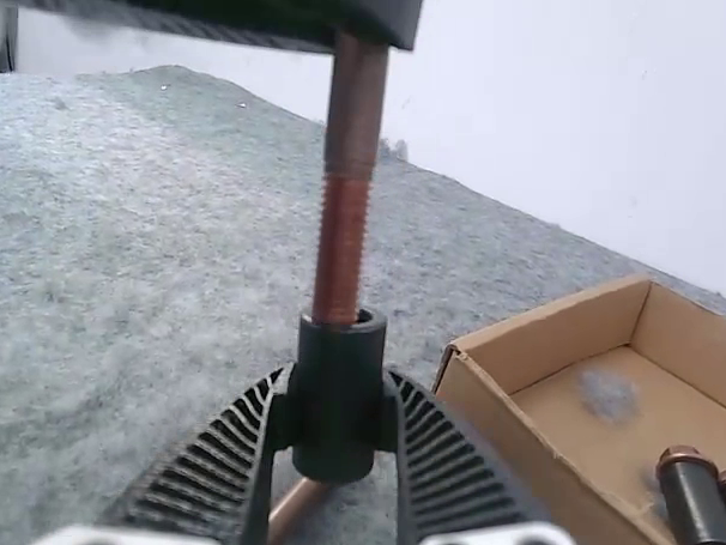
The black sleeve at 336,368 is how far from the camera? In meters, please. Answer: The range from the camera to the black sleeve at 336,368 is 0.110 m.
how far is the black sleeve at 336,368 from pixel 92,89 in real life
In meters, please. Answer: In the real scene, pixel 92,89 and the black sleeve at 336,368 are separated by 0.534 m, point to point.
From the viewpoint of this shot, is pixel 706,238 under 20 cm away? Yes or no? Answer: no
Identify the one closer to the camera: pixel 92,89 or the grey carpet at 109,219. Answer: Comparing pixel 92,89 and the grey carpet at 109,219, the smaller distance from the camera belongs to the grey carpet at 109,219.
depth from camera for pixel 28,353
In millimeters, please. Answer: From the lens, pixel 28,353 is about 210 mm away.
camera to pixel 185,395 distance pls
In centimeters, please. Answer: Along the camera's viewing axis, pixel 185,395 is 20.5 cm out.
